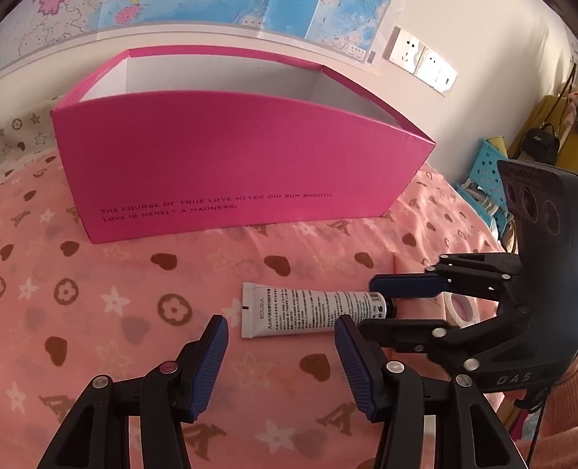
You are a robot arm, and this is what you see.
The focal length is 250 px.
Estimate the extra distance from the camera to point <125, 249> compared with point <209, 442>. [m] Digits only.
0.062
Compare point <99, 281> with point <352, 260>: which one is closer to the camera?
point <99, 281>
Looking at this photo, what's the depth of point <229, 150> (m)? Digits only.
0.133
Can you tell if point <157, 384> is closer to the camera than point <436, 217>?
Yes.
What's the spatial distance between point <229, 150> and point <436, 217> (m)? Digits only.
0.307
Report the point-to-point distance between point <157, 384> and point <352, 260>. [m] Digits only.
0.172
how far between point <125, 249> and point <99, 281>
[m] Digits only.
0.031
